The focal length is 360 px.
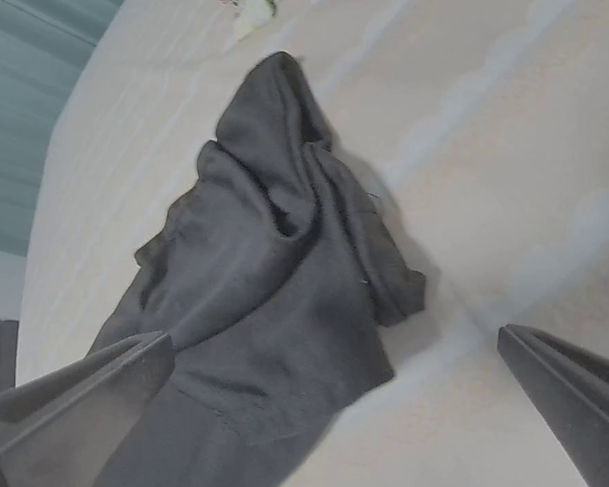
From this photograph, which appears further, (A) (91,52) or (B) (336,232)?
(A) (91,52)

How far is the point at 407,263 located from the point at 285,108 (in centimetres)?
11.3

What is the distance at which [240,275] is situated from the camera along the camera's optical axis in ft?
0.591

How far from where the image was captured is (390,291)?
0.132m

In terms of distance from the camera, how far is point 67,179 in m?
0.705

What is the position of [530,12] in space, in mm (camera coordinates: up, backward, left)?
(97, -117, -101)

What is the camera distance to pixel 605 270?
0.095 metres

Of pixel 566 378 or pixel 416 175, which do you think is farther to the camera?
pixel 416 175

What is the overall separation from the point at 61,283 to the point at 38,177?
66.23 inches

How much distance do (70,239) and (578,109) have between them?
0.679 meters

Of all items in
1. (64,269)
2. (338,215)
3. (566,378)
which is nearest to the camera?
(566,378)

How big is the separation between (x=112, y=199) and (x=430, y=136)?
0.410m

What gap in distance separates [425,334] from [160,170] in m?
0.297

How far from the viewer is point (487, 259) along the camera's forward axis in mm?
125

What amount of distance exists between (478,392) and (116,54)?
891 millimetres

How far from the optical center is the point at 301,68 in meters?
0.216

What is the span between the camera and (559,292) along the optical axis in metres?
0.105

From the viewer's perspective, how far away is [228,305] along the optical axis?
191mm

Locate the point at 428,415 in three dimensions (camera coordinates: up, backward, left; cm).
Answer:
(-6.7, -13.1, -4.6)

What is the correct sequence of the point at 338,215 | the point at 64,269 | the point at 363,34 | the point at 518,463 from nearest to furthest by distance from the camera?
the point at 518,463 → the point at 338,215 → the point at 363,34 → the point at 64,269

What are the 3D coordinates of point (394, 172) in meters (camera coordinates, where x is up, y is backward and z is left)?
(0.032, -0.159, -0.041)

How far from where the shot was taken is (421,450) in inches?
5.11

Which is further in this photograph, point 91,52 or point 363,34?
point 91,52
